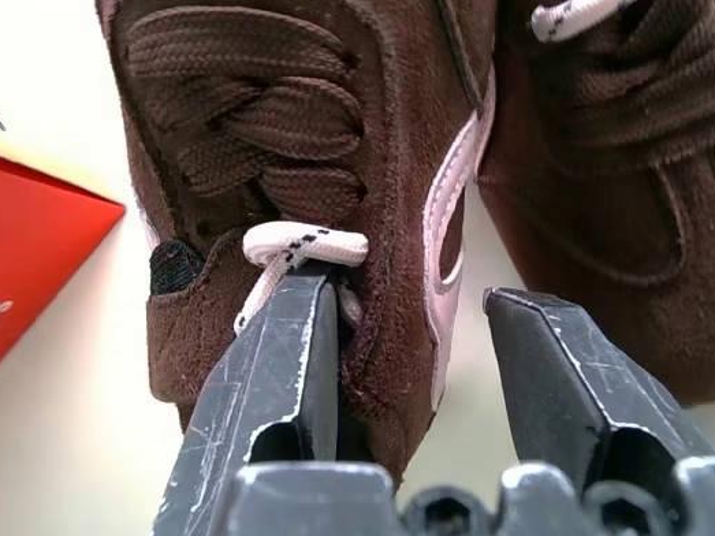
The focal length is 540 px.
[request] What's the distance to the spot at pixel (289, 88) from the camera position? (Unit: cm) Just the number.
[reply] 9.2
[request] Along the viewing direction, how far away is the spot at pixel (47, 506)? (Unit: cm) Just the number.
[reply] 19.7
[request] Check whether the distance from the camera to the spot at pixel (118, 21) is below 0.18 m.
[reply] yes
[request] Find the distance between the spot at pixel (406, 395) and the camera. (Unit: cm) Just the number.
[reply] 10.6
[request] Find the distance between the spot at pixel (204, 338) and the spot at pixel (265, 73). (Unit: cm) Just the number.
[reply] 5.2
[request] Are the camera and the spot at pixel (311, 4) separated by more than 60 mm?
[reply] yes
